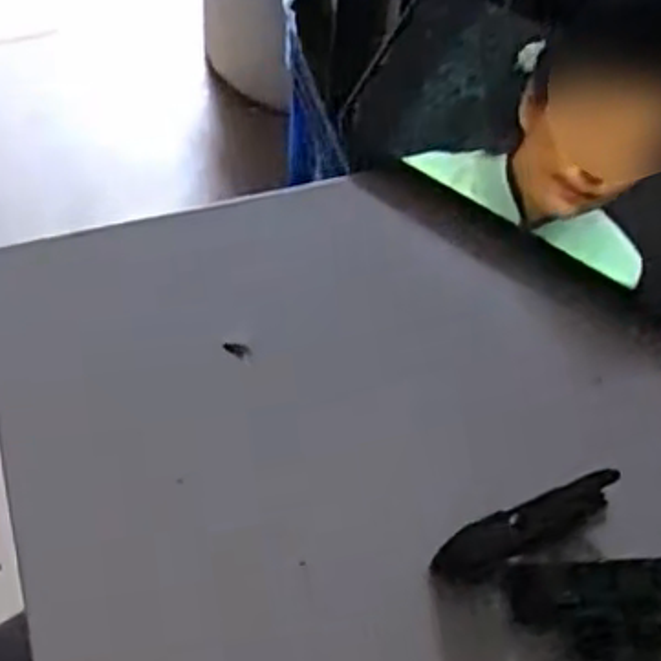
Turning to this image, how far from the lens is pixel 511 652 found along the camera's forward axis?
1.073 ft

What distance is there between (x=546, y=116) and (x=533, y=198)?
0.102 ft

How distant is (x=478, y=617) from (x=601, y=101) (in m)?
0.20

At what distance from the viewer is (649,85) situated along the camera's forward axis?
1.356ft

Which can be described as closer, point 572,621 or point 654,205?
point 572,621

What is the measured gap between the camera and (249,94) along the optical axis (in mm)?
1303

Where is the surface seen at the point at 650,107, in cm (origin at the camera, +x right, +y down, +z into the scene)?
(12.0, -8.3, 41.2)

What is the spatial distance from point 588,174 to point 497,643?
18.6 cm

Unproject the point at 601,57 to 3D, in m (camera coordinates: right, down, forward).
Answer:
(0.103, -0.104, 0.419)

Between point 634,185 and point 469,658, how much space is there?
0.20 metres

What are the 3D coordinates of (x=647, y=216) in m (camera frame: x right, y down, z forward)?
(0.119, -0.042, 0.410)

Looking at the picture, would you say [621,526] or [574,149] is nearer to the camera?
[621,526]

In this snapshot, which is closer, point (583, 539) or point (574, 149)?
point (583, 539)

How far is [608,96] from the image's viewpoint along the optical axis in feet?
1.36

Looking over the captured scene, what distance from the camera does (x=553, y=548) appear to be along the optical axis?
342 mm

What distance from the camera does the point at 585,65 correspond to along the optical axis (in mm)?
421

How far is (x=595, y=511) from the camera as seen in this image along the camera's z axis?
0.35m

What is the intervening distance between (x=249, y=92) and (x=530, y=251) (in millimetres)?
945

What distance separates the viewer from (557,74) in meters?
0.42

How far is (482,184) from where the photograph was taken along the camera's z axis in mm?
430
